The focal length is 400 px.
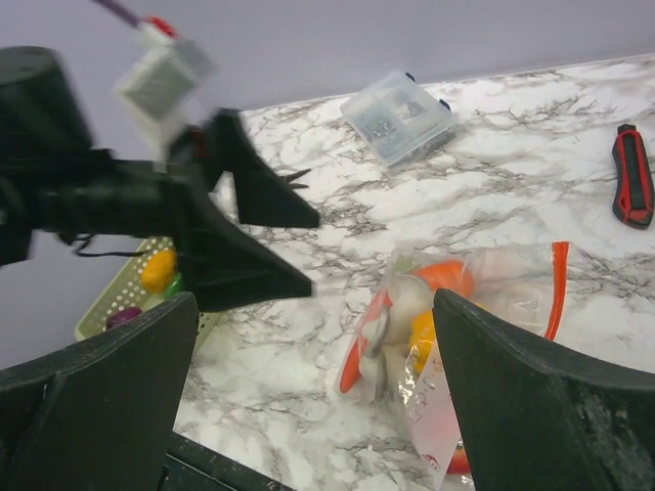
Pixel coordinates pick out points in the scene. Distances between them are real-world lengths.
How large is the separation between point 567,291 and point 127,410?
0.494 m

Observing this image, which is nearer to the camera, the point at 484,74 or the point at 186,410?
the point at 186,410

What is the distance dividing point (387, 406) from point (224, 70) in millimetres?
801

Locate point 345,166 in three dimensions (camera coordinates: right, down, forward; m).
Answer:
(0.028, -0.150, 0.742)

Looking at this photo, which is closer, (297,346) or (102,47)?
(297,346)

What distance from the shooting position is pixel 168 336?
120mm

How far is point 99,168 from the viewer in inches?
10.93

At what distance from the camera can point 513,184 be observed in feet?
1.878

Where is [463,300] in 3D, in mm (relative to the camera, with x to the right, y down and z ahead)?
(42, 17, 128)

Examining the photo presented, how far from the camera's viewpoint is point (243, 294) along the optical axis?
0.277 metres

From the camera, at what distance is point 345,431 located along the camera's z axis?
49.2 centimetres

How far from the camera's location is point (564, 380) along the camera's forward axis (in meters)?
0.068

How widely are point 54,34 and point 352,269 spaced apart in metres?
0.722

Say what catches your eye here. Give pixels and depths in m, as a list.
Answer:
- bag [423, 329]: 0.392 m

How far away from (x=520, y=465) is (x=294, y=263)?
596 mm

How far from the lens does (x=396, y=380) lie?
1.388ft

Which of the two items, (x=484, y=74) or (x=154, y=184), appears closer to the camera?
(x=154, y=184)

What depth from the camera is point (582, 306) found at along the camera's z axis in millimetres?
452
